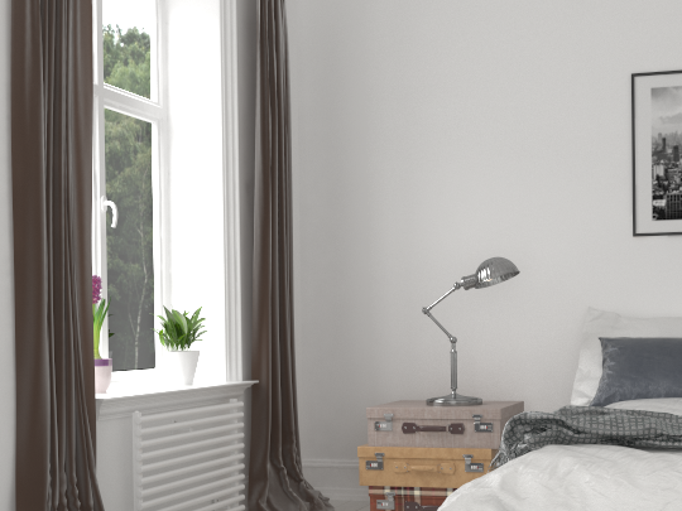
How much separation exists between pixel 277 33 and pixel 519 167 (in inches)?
54.5

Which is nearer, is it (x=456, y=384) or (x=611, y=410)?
(x=611, y=410)

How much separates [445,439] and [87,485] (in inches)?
68.2

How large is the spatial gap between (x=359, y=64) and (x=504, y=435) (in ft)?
9.46

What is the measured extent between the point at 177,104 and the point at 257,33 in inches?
20.1

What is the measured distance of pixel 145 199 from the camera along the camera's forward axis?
17.7 ft

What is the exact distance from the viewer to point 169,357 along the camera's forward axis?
5.06 meters

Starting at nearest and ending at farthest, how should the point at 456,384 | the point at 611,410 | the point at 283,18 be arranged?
the point at 611,410 → the point at 456,384 → the point at 283,18

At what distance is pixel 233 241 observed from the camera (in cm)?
543

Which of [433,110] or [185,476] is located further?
[433,110]

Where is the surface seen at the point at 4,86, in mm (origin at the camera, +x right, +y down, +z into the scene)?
(-1108, -554, 3894)

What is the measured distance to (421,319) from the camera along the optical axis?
589 cm

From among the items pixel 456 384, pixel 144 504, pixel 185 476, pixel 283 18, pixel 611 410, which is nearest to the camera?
pixel 611 410

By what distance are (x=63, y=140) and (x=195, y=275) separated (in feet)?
4.87

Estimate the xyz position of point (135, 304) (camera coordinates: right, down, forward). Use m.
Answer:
(-0.94, 0.23, 5.26)

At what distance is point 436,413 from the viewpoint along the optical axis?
5.09 metres

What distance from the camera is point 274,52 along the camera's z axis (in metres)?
5.65

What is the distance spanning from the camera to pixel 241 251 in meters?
5.49

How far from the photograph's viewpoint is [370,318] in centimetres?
598

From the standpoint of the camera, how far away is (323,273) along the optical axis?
610 centimetres

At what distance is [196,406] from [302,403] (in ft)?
3.88

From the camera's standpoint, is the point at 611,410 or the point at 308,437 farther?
the point at 308,437

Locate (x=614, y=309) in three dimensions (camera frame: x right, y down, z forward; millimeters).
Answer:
(1370, 269, 5521)
